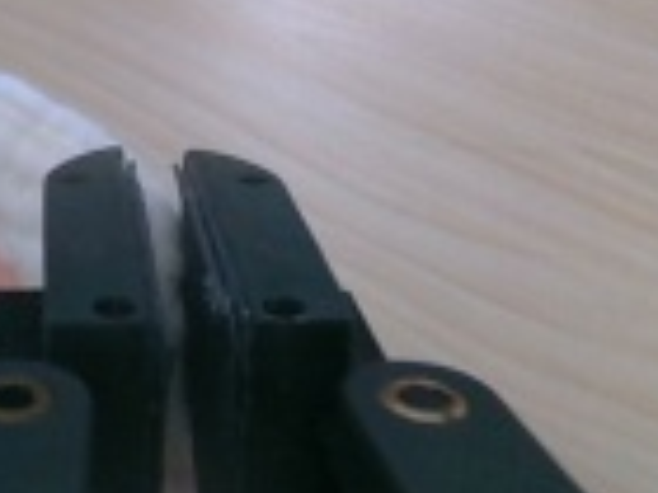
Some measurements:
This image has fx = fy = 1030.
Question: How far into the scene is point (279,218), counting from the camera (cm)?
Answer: around 9.5 cm

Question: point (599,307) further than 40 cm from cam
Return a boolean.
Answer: false

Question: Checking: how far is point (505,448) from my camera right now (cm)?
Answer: around 7.0 cm

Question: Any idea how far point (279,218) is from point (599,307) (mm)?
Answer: around 208 mm

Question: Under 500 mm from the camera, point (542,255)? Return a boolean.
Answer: true

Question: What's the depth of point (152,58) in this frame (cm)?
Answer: around 35.3 cm

